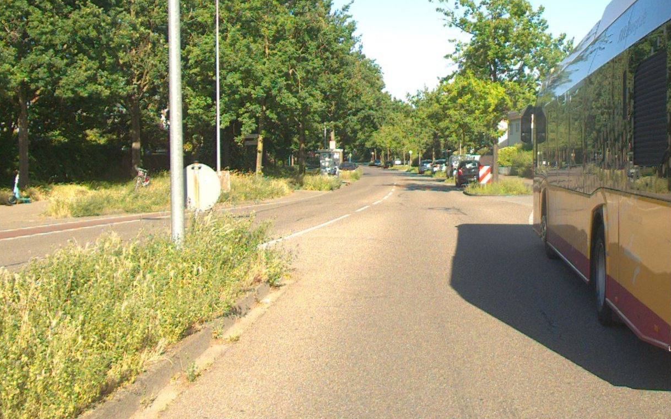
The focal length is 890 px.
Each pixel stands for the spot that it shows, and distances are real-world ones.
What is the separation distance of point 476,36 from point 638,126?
106 ft

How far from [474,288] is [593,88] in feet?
9.51

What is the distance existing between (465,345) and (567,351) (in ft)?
2.80

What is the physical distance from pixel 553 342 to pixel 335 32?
1468 inches

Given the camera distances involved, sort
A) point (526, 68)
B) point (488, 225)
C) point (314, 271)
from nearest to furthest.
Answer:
1. point (314, 271)
2. point (488, 225)
3. point (526, 68)

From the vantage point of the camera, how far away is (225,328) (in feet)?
25.5

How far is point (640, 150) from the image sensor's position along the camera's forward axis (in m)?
6.49

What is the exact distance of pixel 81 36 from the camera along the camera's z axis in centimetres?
3646

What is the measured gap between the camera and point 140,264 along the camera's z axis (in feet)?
27.2

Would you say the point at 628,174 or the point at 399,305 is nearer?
the point at 628,174

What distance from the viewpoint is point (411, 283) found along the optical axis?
1145 cm

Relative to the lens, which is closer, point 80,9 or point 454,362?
point 454,362

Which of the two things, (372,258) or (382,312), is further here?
(372,258)

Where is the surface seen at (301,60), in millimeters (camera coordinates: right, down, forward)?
(-1692, -7093, 44587)

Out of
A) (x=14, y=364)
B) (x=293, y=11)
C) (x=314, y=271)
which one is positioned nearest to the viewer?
(x=14, y=364)

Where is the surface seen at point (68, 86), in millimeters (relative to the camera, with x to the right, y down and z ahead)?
(-10300, -4563, 35344)

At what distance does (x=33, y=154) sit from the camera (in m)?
46.4

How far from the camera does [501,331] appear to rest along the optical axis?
8.15m

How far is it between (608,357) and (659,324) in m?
1.19

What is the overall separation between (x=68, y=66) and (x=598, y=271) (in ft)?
99.9

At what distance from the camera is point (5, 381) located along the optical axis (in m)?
4.64

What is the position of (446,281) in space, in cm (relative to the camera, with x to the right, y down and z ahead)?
(145, 90, 1159)

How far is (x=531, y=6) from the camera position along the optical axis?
139ft
